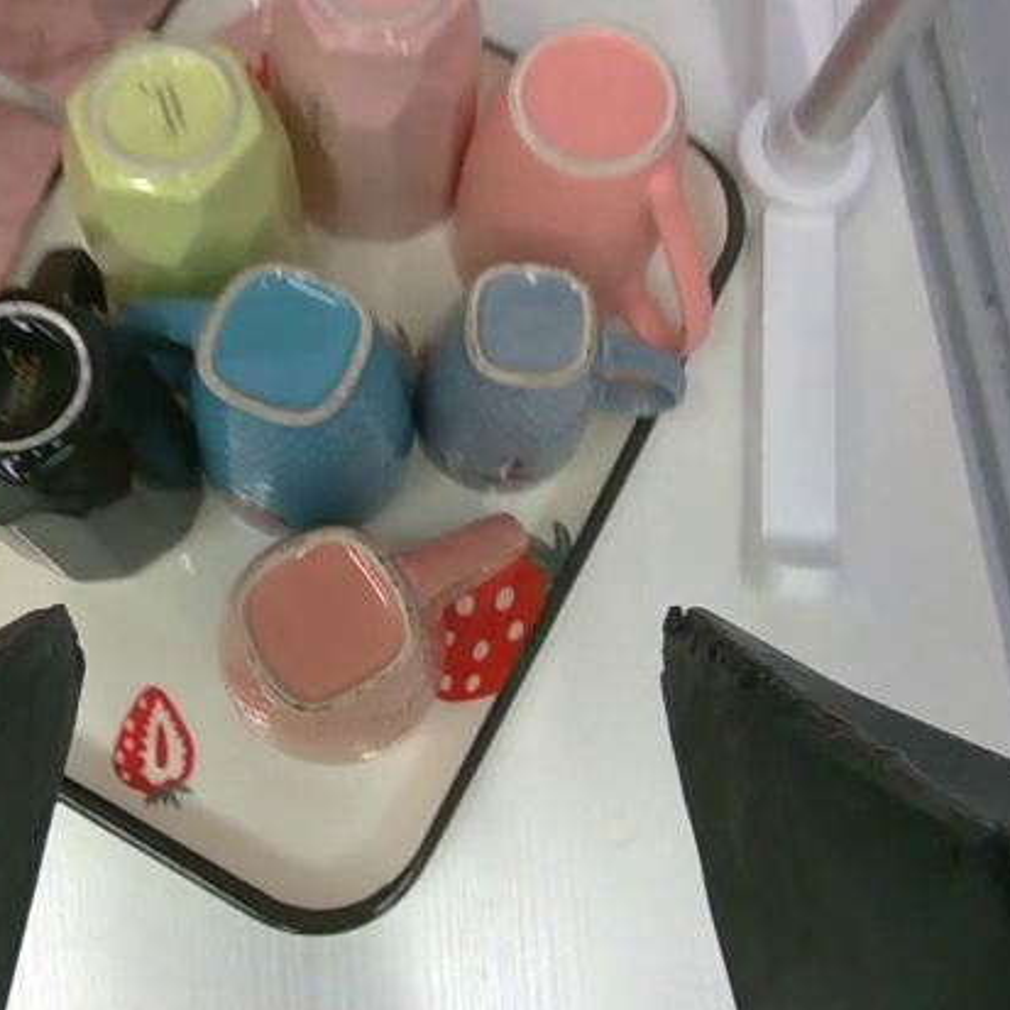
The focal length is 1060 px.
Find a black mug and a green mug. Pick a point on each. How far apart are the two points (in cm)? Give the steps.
Black mug: at (30, 409), depth ≈ 30.9 cm
Green mug: at (167, 140), depth ≈ 33.3 cm
Gap across the image ≈ 9.4 cm
Depth gap = 33.3 − 30.9 = 2.4 cm
Straight-line distance = √(gap across the image² + depth gap²) = √(9.4² + 2.4²) = 9.7 cm
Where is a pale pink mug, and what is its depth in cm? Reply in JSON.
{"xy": [382, 30], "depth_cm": 34.3}
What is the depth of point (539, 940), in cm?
37.9
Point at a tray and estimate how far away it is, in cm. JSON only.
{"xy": [160, 624], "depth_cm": 40.6}
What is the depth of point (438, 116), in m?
0.377
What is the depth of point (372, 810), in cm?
38.9
